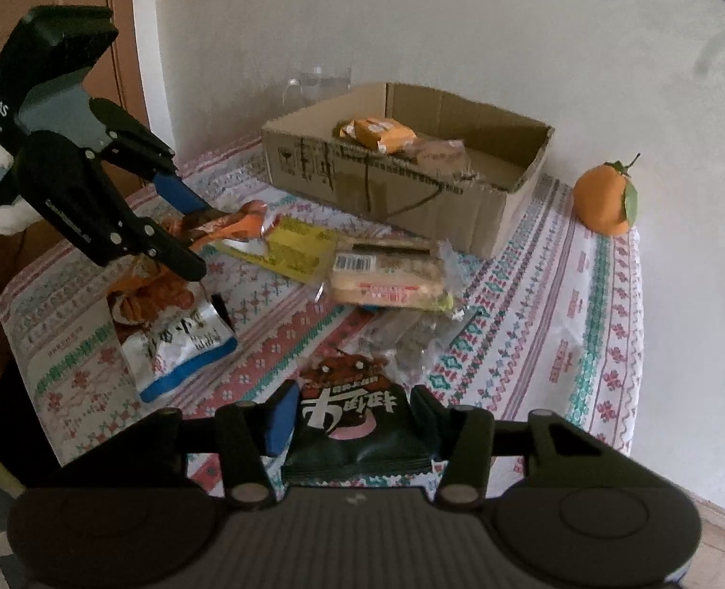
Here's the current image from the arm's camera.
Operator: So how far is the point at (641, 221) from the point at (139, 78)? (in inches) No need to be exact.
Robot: Best guess: 45 inches.
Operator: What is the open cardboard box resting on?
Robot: The cardboard box is on a table covered with a patterned cloth.
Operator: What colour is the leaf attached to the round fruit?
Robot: Green
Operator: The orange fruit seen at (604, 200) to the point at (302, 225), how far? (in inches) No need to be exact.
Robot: It's about 13 inches.
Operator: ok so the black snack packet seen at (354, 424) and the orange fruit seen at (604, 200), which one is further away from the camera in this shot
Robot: The farther one is the orange fruit.
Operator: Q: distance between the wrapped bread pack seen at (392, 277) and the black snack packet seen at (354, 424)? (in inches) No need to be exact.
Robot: My estimate is 5 inches.
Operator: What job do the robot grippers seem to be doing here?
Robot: Picking up packaged snacks, perhaps to box them
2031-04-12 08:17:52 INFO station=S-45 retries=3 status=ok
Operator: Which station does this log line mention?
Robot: The log line mentions station S-45.
